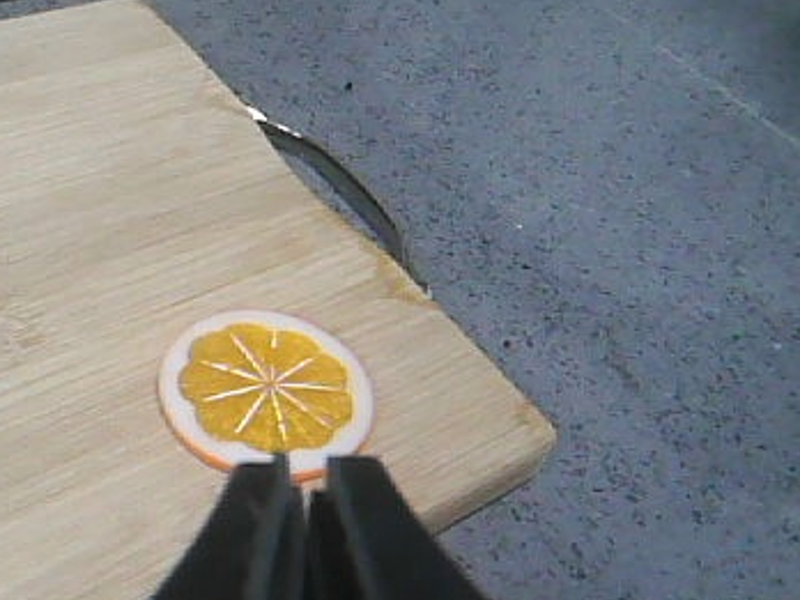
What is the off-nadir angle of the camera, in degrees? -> About 46°.
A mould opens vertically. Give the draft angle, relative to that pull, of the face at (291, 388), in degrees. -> About 87°.
